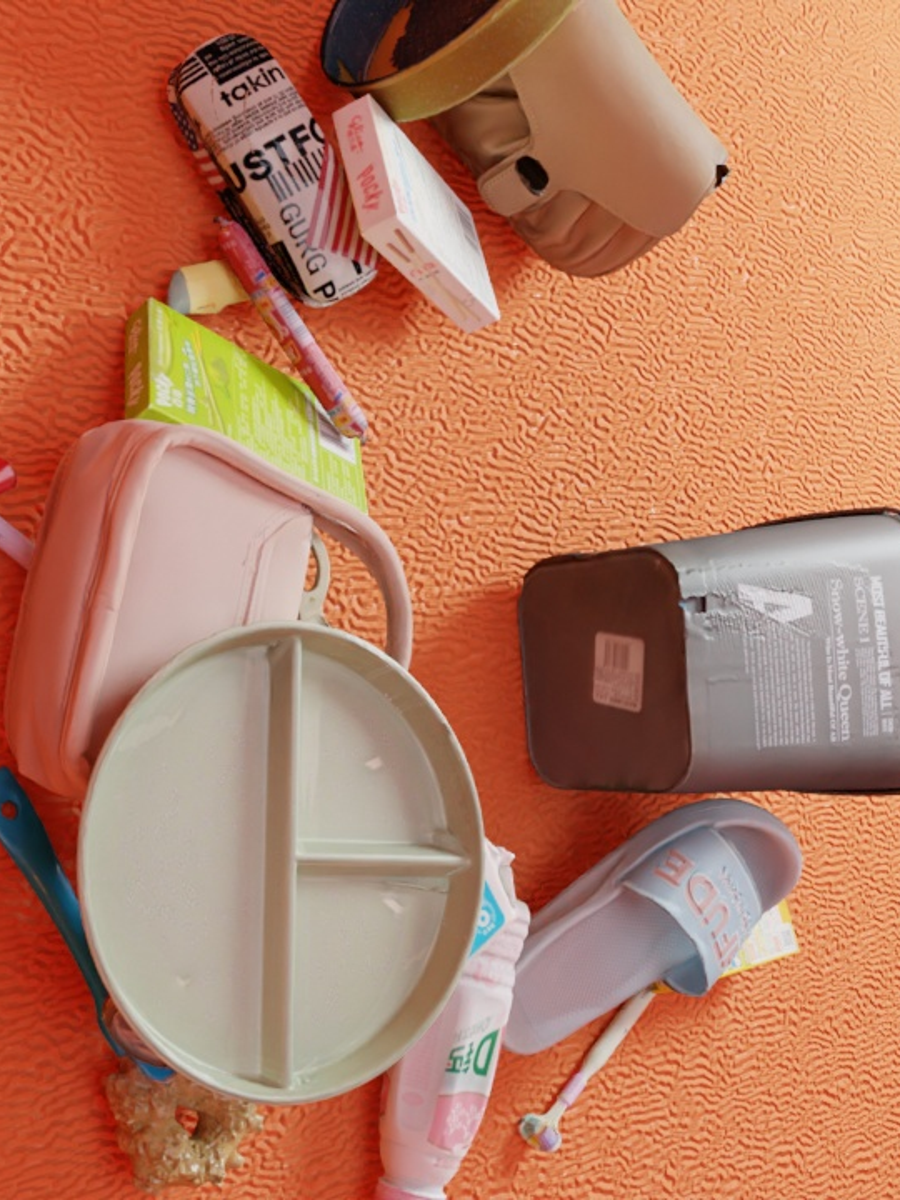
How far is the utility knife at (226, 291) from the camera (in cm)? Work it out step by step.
Edge pixels: (175, 311), (334, 300)
True span across the view ≈ 9.5 cm
Span in the image = √((334 − 175)² + (311 − 300)²) = 159 px
Focal length ≈ 1530 px
Distance = focal length × true span ÷ span in the image = 1530 × 9.5 ÷ 159 = 91.4 cm
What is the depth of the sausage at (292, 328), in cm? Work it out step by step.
Edge pixels: (217, 219), (363, 440)
True span across the view ≈ 15.3 cm
Span in the image = √((363 − 217)² + (440 − 219)²) = 265 px
Distance = focal length × true span ÷ span in the image = 1530 × 15.3 ÷ 265 = 88.3 cm
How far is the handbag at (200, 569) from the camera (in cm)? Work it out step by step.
Edge pixels: (18, 610), (413, 610)
True span across the view ≈ 20.9 cm
Span in the image = 413 − 18 = 395 px
Distance = focal length × true span ÷ span in the image = 1530 × 20.9 ÷ 395 = 81.0 cm
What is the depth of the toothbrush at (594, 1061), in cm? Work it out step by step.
Edge pixels: (649, 988), (544, 1152)
True span across the view ≈ 13.3 cm
Span in the image = √((649 − 544)² + (1152 − 988)²) = 195 px
Distance = focal length × true span ÷ span in the image = 1530 × 13.3 ÷ 195 = 104.4 cm
